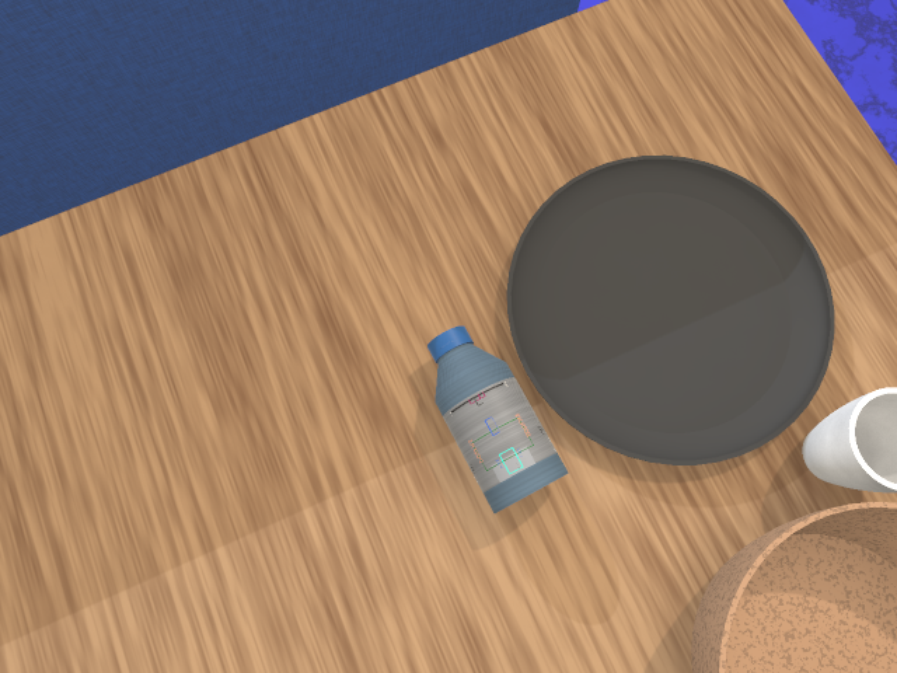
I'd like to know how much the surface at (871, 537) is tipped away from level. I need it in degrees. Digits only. 78
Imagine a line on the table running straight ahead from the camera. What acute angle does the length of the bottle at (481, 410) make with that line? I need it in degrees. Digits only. 26
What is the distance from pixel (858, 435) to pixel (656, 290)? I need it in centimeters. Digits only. 17
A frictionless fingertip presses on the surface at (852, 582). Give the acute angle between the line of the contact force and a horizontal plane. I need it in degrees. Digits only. 90
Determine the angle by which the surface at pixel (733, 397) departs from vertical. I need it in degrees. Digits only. 90
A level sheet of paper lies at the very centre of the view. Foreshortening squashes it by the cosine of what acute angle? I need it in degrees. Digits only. 16
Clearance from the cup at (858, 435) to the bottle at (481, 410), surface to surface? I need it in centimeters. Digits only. 16
